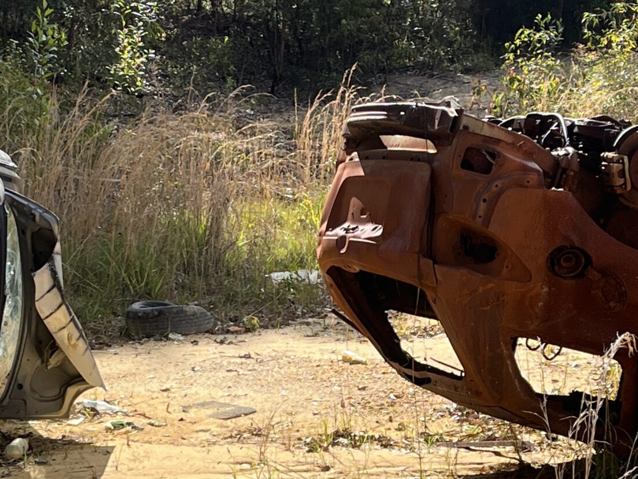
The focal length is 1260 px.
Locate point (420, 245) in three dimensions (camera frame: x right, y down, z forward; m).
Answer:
(0.35, 0.02, 4.29)

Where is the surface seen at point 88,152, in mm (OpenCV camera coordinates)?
(-1754, -656, 9871)

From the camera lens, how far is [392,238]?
432 centimetres

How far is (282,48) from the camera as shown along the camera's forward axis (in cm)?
2064

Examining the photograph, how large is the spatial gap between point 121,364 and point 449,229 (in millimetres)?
3677

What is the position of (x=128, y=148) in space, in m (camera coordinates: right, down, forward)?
(-1.48, -0.71, 10.04)

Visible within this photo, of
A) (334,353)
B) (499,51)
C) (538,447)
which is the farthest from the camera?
(499,51)

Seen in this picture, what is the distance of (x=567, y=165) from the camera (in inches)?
173

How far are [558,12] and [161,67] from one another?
7292 millimetres

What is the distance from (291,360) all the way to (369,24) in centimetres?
1353

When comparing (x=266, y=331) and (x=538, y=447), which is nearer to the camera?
(x=538, y=447)

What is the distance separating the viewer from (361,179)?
4.47 meters

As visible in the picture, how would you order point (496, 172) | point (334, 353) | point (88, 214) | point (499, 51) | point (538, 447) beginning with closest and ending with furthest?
point (496, 172)
point (538, 447)
point (334, 353)
point (88, 214)
point (499, 51)

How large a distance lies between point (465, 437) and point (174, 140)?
534 centimetres

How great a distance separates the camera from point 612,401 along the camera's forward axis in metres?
4.82

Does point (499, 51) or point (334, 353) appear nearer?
point (334, 353)

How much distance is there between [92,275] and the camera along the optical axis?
910cm

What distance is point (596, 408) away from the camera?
3.94 metres

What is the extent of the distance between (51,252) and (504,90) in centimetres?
1006

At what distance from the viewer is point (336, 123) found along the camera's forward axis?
11415 millimetres

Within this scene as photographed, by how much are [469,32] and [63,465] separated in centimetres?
1733

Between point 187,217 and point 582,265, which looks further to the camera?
point 187,217

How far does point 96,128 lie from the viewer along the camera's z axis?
11.2 m
